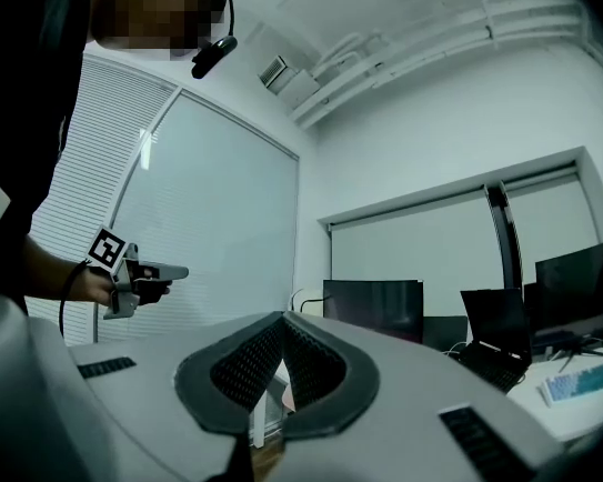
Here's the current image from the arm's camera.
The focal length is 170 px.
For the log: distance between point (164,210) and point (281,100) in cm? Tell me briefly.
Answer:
Looks like 166.4 centimetres.
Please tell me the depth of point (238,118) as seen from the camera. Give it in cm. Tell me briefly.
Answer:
It's roughly 103.9 centimetres from the lens.
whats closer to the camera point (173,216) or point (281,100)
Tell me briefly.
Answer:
That's point (173,216).
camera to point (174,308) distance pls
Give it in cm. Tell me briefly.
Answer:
Roughly 66.6 centimetres from the viewpoint.
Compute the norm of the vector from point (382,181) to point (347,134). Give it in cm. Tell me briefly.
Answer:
Straight line: 72.9 centimetres.
